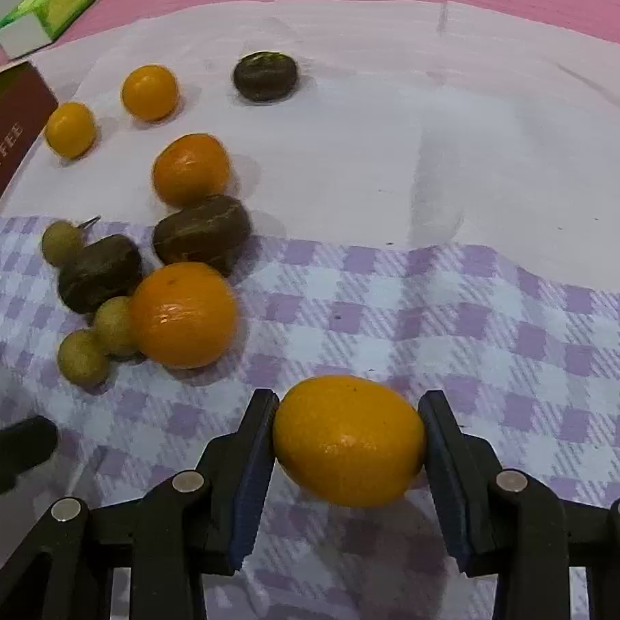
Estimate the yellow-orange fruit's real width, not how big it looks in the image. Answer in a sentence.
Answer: The estimated width of the yellow-orange fruit is 3.9 centimetres.
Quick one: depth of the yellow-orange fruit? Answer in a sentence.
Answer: From the lens, the yellow-orange fruit is about 9.4 centimetres away.
